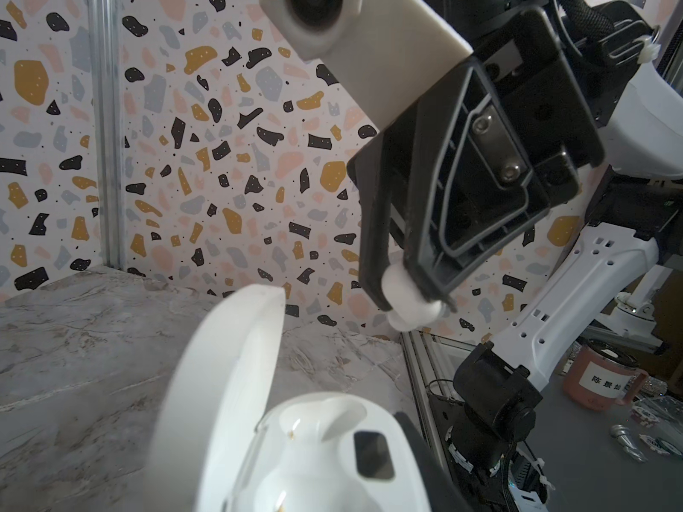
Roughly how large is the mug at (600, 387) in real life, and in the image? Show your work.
True size ≈ 12.2 cm
Edge pixels: (589, 408), (620, 350)
Size in pixels = √((620 - 589)² + (408 - 350)²) = 66 px
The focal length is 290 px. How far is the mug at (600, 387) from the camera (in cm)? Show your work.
Distance = focal length · true size / size in pixels = 290 · 12.2 / 66 = 53.6 cm
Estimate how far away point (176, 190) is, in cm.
66.4
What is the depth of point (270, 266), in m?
0.70
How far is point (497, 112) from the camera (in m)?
0.11
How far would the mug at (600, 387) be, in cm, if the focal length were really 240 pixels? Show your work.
Distance = focal length · true size / size in pixels = 240 · 12.2 / 66 = 44.4 cm
